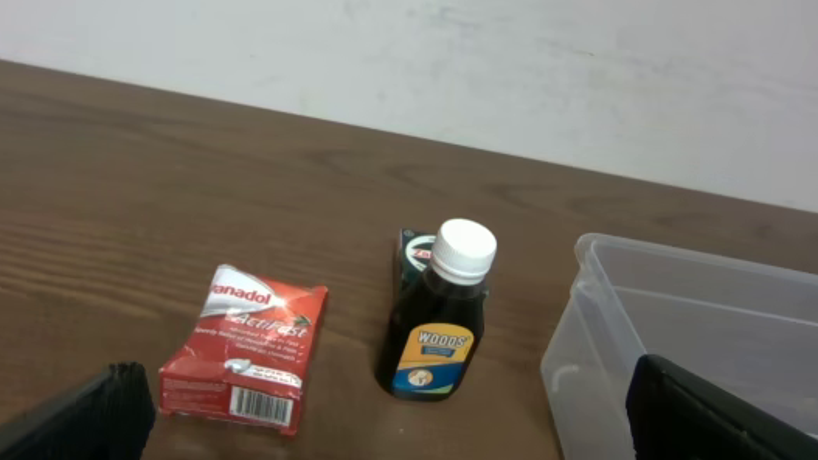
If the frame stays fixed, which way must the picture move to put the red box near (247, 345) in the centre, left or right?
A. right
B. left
A.
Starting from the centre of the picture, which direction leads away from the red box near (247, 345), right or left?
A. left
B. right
B.
